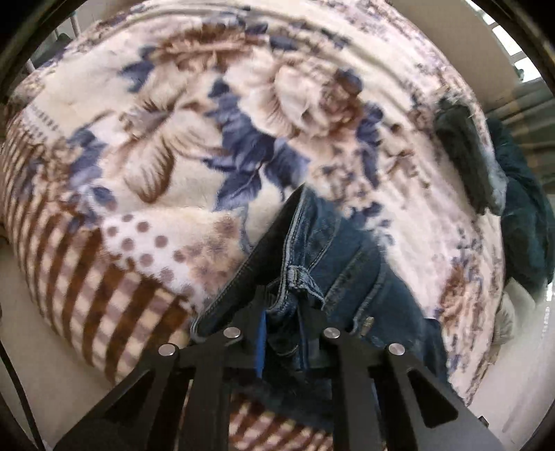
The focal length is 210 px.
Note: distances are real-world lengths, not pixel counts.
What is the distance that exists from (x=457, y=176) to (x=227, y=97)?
1.664 ft

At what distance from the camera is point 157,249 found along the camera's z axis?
0.151 m

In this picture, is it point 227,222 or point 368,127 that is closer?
point 227,222

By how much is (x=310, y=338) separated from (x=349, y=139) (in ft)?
0.785

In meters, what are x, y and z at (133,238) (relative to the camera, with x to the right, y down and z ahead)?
(-0.120, 0.003, 0.144)

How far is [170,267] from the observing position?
0.502ft

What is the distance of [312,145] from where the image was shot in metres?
0.217

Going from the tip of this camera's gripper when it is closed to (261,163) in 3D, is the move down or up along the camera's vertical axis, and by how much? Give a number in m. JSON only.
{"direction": "up", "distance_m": 0.102}

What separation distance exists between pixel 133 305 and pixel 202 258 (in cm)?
7.2

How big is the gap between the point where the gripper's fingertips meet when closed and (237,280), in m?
0.036

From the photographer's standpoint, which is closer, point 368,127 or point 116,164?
point 116,164

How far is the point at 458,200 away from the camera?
13.87 inches

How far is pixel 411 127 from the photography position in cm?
30.3

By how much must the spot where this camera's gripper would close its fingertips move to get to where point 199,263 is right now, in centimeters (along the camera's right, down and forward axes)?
(-6.5, -1.1, 3.3)

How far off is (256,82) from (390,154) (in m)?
0.207

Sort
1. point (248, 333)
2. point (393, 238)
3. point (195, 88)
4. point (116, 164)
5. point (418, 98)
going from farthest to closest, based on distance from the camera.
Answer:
1. point (418, 98)
2. point (393, 238)
3. point (195, 88)
4. point (116, 164)
5. point (248, 333)

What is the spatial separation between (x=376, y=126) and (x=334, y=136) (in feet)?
0.308

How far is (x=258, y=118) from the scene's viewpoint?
7.86 inches

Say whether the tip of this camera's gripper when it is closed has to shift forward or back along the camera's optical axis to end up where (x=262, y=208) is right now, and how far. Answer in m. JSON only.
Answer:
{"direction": "forward", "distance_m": 0.060}

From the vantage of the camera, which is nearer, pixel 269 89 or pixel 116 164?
pixel 116 164

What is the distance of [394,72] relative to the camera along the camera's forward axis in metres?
0.318

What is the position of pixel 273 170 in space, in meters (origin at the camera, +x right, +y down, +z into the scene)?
(-0.007, -0.061, 0.198)

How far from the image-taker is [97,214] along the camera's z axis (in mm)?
131

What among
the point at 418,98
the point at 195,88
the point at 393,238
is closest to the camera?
the point at 195,88

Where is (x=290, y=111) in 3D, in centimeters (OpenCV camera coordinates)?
(1.1, -13.7, 21.1)

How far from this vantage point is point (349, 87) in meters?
0.254

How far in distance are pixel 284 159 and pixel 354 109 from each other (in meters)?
0.149
